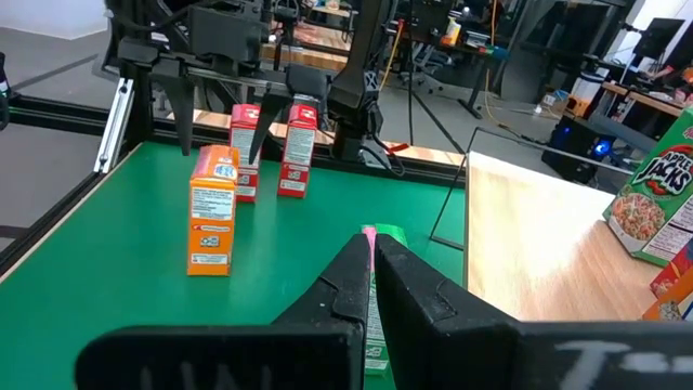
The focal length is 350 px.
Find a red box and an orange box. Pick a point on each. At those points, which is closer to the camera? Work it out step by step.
Red box: at (299, 141), depth ≈ 49.3 cm
Orange box: at (214, 174), depth ≈ 32.5 cm
Compare the depths: 32.5 < 49.3
Closer: orange box
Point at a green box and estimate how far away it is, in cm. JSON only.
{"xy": [648, 215], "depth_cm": 30.6}
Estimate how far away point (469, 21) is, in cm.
406.6
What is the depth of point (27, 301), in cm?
31.4
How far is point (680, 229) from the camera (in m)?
0.28
